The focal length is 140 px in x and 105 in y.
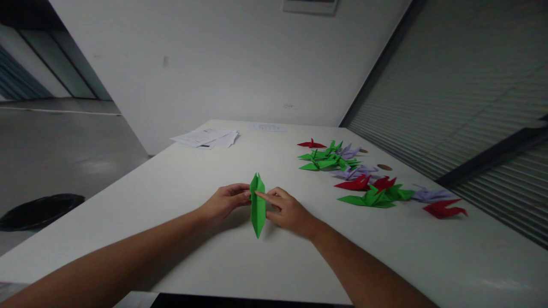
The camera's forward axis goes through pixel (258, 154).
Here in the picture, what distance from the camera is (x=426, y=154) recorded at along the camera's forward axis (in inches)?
24.72

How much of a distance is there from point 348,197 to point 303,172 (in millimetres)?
174

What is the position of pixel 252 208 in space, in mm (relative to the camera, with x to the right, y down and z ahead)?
(-13, 165, 312)

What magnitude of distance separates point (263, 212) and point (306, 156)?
0.416 meters

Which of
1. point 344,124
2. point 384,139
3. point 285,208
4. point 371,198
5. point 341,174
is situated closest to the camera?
point 285,208

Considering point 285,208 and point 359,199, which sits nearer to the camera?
point 285,208

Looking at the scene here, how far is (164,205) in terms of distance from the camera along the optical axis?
20.11 inches

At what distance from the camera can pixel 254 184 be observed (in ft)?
1.171

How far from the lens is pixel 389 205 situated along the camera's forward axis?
0.424 meters

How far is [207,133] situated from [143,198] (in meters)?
0.522

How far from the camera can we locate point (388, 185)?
451 mm

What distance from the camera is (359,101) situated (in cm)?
101.5

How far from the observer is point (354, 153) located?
2.206ft

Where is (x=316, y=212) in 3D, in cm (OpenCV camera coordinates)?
(16.8, 22.5, 39.4)

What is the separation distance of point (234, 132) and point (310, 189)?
1.988ft

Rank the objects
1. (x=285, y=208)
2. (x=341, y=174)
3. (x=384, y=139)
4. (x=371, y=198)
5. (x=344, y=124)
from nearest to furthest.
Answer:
(x=285, y=208) < (x=371, y=198) < (x=341, y=174) < (x=384, y=139) < (x=344, y=124)

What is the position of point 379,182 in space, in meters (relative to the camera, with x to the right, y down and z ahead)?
(0.423, 0.130, 0.473)

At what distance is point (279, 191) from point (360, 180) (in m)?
0.318

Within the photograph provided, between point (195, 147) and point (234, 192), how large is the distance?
44.6cm

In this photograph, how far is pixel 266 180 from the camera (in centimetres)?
50.6

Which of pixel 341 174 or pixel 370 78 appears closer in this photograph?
pixel 341 174

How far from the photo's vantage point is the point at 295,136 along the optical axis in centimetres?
86.2
